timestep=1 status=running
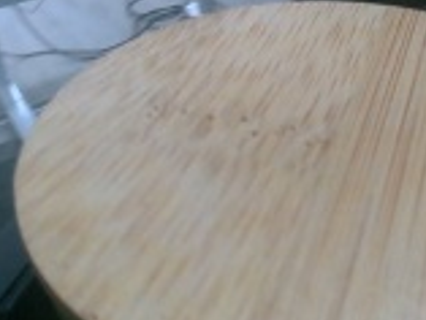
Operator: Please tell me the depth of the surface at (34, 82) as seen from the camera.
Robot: Its depth is about 76.7 in.
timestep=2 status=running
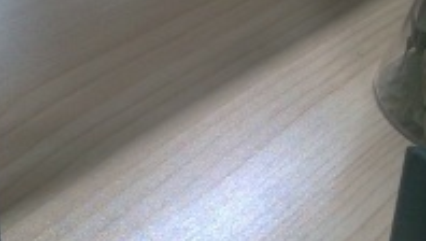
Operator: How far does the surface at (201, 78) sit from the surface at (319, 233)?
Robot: ~3.0 in
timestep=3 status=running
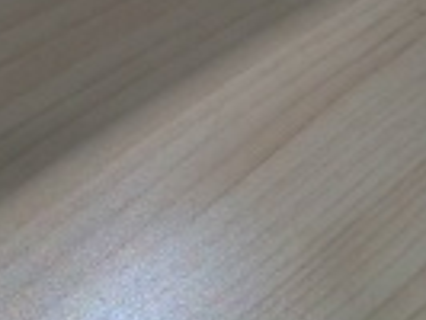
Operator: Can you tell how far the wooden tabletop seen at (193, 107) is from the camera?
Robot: Close to 6.8 in.
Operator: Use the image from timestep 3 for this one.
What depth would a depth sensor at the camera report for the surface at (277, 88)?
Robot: About 7.1 in.
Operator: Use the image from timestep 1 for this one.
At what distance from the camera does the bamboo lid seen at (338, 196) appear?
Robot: Around 2.1 in.
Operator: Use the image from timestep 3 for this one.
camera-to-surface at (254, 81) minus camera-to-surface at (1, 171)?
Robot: by 1.1 in
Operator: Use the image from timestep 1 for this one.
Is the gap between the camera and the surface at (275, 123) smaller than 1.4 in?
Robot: No.
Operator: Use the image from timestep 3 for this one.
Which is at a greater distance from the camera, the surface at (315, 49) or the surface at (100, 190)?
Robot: That would be the surface at (315, 49).
